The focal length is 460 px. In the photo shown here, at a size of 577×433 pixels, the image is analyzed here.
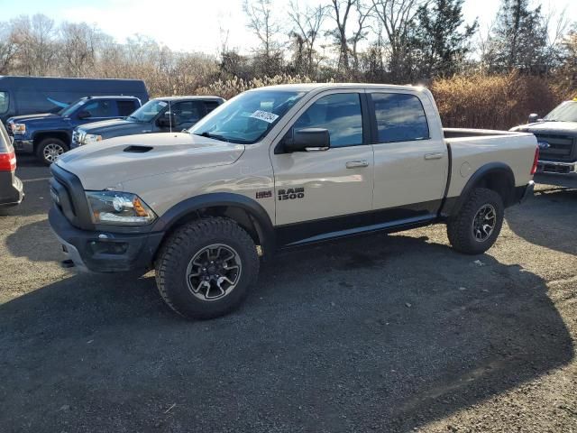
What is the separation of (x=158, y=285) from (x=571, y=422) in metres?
2.91

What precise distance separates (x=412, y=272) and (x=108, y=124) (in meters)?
7.48

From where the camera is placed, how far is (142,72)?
85.7 feet

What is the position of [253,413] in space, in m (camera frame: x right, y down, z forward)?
(-0.20, 1.15, 2.68)

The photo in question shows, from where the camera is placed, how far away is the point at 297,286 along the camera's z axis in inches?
177

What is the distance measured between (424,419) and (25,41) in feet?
199

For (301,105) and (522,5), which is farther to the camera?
(522,5)

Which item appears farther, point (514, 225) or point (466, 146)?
point (514, 225)

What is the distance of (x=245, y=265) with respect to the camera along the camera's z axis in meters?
3.82

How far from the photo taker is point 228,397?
9.26 feet

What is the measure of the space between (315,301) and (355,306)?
0.36 metres

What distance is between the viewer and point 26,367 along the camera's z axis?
123 inches

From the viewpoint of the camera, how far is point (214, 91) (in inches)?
752

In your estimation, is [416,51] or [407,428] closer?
[407,428]

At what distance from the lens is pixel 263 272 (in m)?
4.86

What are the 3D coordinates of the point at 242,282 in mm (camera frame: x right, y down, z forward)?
(-382, 556, 3838)

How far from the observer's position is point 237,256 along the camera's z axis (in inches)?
149

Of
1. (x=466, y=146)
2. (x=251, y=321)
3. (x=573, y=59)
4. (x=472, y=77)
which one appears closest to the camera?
(x=251, y=321)

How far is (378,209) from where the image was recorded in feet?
15.0

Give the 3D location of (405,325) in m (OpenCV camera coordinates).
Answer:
(0.96, 0.89, 3.75)

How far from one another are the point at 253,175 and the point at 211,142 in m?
0.52

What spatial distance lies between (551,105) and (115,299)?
19.5 m

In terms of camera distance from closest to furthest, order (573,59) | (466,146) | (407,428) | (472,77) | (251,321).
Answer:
(407,428)
(251,321)
(466,146)
(472,77)
(573,59)
